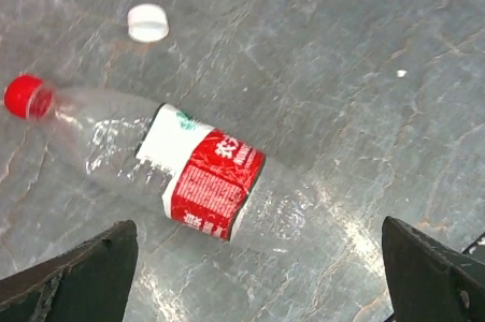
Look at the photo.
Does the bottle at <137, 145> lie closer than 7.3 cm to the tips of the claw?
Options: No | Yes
No

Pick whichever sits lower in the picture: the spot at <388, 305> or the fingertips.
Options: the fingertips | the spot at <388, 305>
the spot at <388, 305>

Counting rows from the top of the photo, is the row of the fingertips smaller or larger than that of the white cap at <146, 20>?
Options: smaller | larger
larger

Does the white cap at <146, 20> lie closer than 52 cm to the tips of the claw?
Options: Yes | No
Yes

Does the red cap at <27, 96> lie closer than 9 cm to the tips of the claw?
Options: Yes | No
No

